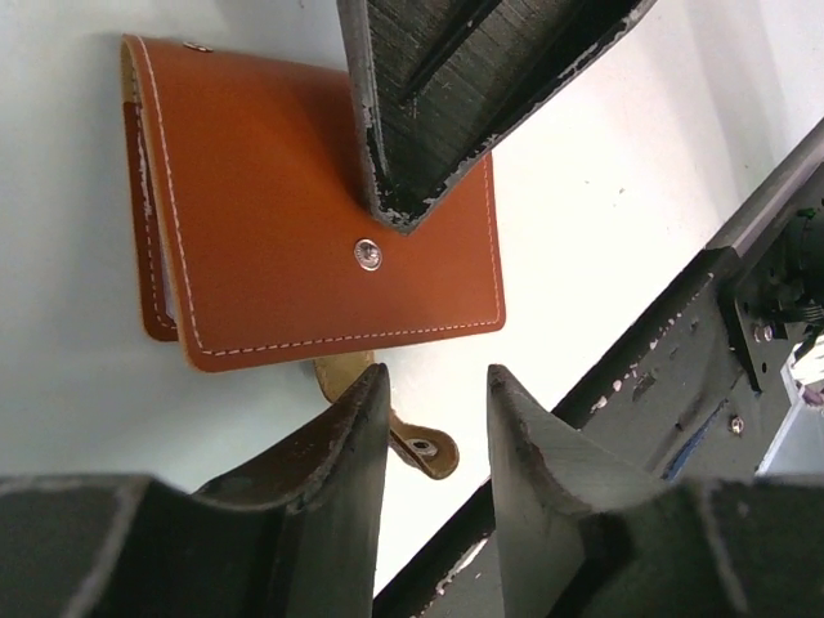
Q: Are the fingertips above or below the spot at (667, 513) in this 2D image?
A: The fingertips appear above the spot at (667, 513) in the 2D image.
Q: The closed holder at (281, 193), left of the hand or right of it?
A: From what I can see, left.
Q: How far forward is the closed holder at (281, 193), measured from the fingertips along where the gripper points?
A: 1.0 inches more.
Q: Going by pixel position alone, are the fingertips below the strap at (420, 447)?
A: No.
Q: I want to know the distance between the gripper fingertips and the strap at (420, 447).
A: roughly 0.8 inches
